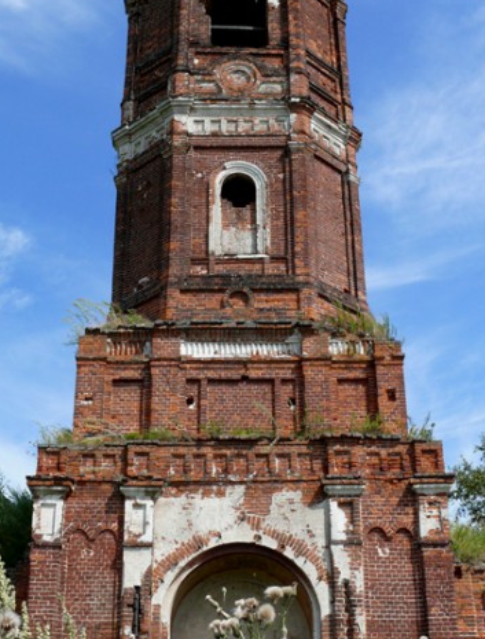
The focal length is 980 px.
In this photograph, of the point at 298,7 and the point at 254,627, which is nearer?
the point at 254,627

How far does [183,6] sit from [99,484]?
410 inches

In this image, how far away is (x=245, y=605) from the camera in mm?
5616

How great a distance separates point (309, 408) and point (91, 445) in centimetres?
354

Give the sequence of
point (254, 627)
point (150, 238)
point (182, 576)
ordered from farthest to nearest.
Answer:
point (150, 238), point (182, 576), point (254, 627)

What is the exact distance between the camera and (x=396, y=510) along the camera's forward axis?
14.7 m

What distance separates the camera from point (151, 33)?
20633 mm

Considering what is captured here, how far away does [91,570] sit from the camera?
1432 centimetres

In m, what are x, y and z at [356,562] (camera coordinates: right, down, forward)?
(1.65, 3.53, 14.26)

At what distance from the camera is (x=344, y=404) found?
16210 mm

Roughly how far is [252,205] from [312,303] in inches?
98.0

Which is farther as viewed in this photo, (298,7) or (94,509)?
(298,7)

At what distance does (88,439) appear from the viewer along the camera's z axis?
50.4ft

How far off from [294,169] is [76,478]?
725 cm

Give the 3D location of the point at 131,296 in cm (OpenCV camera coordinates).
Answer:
(-203, -43, 1780)

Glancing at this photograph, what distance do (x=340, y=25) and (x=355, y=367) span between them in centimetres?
878

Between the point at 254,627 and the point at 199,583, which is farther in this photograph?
the point at 199,583

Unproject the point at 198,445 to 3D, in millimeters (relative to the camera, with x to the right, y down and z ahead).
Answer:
(-677, 1944, 15069)

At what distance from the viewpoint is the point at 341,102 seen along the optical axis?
2031 centimetres

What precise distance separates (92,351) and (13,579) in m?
3.82

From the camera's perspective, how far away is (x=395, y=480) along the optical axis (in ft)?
49.0

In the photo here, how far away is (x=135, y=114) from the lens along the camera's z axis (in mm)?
19806

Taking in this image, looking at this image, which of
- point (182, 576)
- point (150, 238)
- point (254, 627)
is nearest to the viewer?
point (254, 627)
